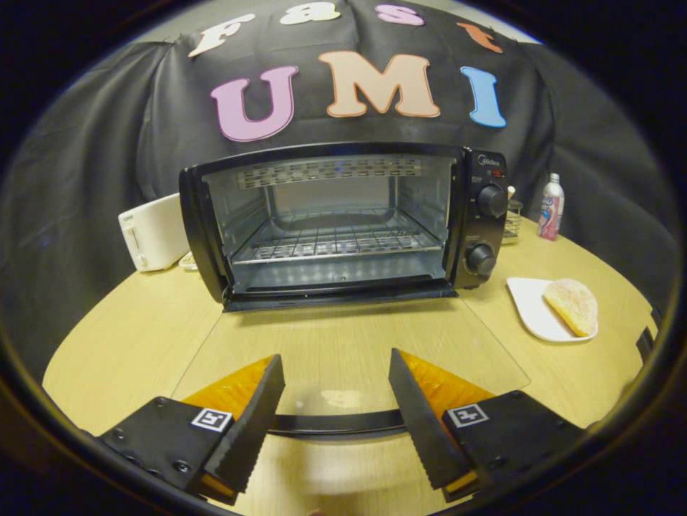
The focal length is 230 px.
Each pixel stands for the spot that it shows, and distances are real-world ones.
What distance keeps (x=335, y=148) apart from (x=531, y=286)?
330mm

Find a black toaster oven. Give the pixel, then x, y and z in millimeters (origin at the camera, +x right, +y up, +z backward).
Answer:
(335, 216), at (-16, 92, -444)

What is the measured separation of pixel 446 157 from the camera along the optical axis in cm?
19.5

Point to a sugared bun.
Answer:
[571,304]

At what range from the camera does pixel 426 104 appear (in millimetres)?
552

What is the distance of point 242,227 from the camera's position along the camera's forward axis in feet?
0.899

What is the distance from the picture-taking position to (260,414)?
81 millimetres

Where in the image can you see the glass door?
[450,337]

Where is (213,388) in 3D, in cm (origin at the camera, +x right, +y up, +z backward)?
(-6.5, -7.4, -8.6)

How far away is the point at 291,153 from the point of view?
188mm

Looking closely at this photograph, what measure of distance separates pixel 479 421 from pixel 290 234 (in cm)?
37.6

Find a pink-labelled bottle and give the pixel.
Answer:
[550, 208]

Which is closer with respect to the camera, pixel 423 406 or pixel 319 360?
pixel 423 406

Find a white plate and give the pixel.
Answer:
[532,308]

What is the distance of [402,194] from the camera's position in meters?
0.404

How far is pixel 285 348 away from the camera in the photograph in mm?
211

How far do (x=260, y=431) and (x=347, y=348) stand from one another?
0.143 m

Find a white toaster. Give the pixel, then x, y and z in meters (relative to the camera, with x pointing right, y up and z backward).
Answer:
[152, 232], at (-0.386, 0.065, -0.358)

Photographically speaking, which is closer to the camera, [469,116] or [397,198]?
[397,198]

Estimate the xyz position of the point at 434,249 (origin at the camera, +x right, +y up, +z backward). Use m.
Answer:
(0.108, 0.013, -0.265)

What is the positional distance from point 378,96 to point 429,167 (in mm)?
523

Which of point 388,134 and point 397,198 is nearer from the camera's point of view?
point 397,198

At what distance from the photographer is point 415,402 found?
85mm
